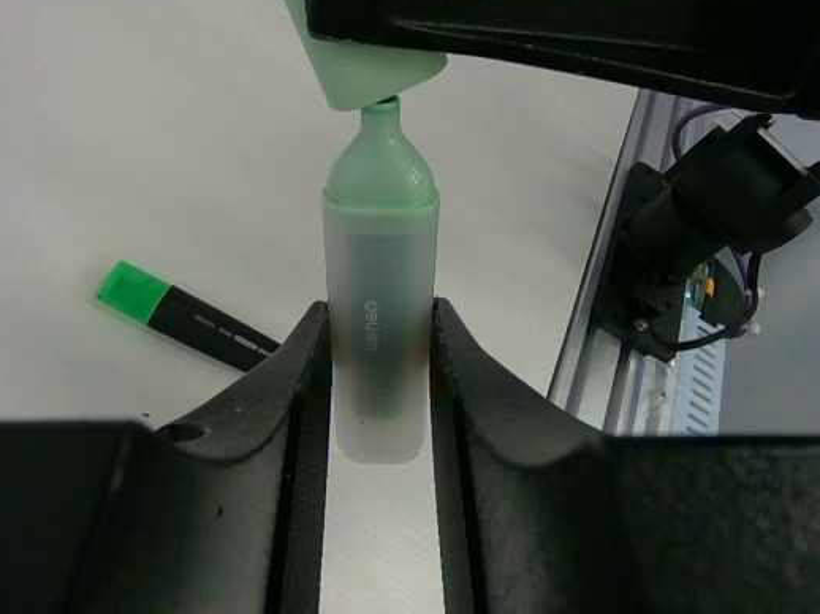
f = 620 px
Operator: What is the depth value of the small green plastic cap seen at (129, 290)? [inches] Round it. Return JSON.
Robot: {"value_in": 13}
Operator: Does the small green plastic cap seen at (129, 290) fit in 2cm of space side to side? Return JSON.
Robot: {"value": false}
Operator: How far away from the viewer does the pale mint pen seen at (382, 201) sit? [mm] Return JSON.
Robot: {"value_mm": 119}
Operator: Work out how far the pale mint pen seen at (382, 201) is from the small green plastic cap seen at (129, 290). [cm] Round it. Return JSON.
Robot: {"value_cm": 27}
